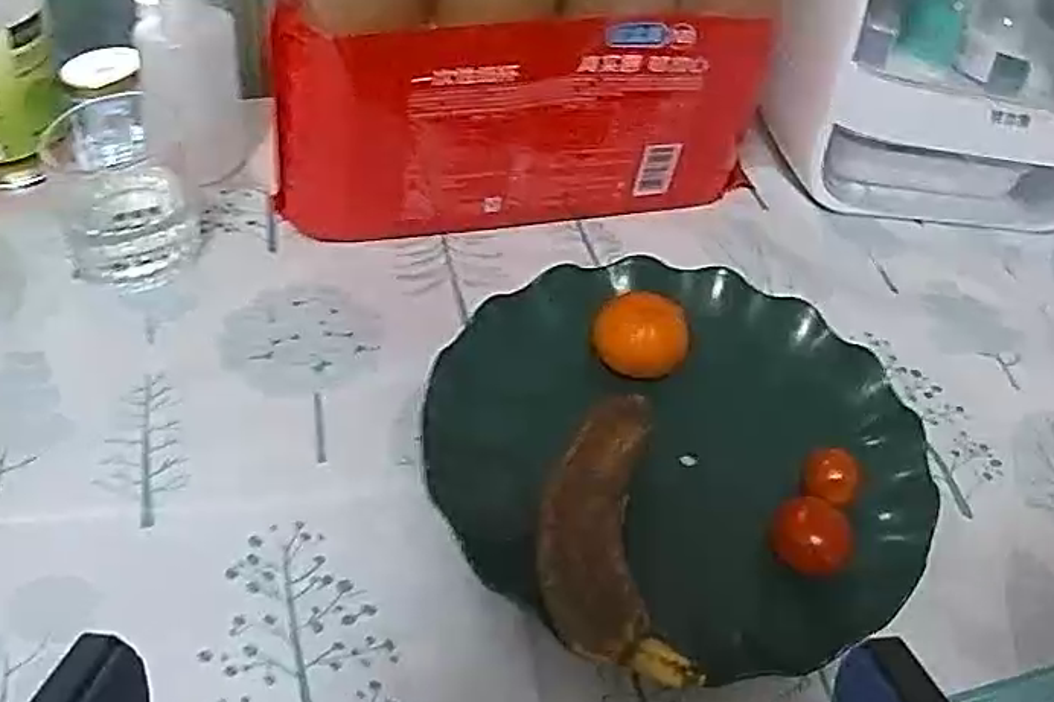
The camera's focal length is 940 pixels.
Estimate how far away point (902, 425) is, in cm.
42.9
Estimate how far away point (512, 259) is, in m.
0.534
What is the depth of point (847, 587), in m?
0.379
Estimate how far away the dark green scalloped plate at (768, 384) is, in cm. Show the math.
True size: about 24.3 cm
Edges: (434, 364), (927, 557)
Apparent size = sqrt((927 - 434)^2 + (557 - 364)^2) = 529 px
Depth = focal length * true size / apparent size = 940 * 24.3 / 529 = 43.2 cm
